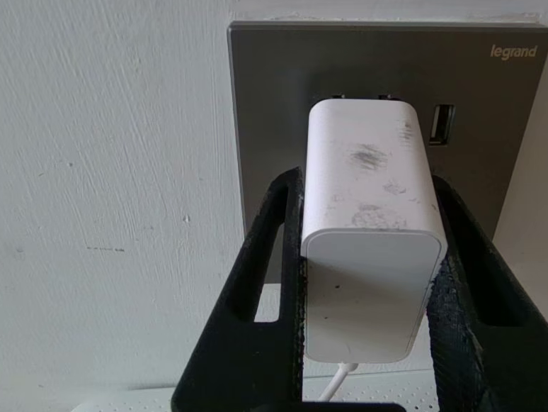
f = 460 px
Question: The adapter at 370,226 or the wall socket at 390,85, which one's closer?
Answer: The adapter

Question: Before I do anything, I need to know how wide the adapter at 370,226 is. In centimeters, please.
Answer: Approx. 3.0 centimeters

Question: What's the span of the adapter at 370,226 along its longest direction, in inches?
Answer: Approx. 2.8 inches

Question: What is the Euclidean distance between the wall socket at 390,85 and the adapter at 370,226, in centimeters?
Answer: Approx. 5.3 centimeters

